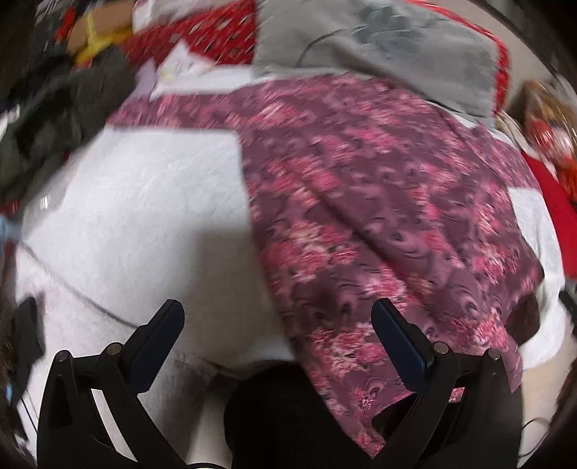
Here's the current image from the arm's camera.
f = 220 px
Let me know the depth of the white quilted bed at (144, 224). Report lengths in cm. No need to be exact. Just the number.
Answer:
20
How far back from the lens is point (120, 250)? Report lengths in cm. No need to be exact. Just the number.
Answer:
19
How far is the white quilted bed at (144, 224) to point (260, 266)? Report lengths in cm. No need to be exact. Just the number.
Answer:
13
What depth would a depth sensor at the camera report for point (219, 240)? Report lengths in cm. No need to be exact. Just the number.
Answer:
18
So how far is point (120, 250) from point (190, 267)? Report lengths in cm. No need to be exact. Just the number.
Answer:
9
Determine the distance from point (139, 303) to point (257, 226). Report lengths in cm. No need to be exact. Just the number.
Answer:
14
